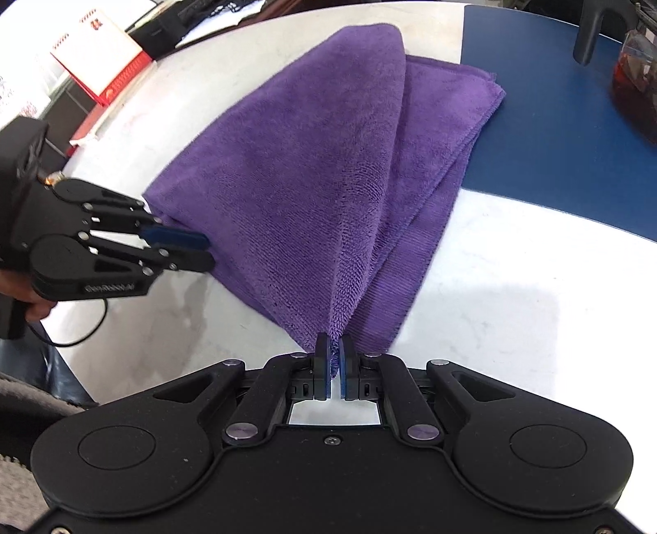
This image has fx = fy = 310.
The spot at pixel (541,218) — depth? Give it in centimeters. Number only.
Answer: 17.4
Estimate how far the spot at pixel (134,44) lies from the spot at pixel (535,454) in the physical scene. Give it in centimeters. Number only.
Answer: 92.3
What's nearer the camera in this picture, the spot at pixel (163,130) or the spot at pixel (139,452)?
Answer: spot at pixel (139,452)
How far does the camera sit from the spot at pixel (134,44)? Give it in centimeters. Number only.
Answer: 48.3
